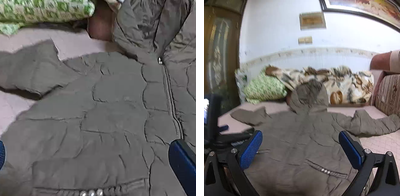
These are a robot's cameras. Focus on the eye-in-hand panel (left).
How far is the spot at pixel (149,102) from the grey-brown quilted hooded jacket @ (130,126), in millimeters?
83 mm

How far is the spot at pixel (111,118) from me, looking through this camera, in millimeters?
306 mm

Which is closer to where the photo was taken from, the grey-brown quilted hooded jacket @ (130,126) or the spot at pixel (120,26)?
the grey-brown quilted hooded jacket @ (130,126)

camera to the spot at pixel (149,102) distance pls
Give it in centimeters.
35.4 cm

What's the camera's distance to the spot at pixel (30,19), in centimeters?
67.7 cm

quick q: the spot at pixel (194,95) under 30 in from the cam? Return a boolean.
true

